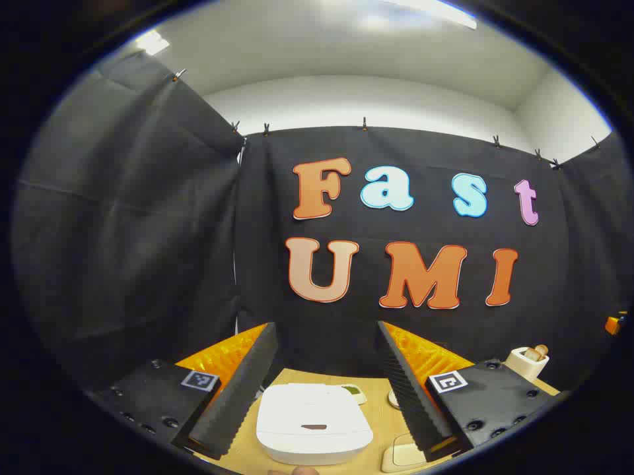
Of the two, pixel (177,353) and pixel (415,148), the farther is pixel (415,148).
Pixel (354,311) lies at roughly 0.831 m from the camera.
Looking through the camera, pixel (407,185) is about 0.815 m away.
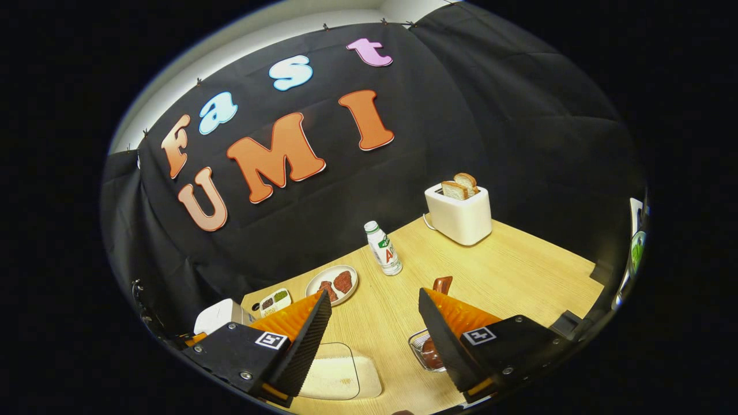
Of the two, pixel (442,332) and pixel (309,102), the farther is pixel (309,102).
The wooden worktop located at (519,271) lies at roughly 0.312 m from the camera.
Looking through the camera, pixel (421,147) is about 0.722 m away.
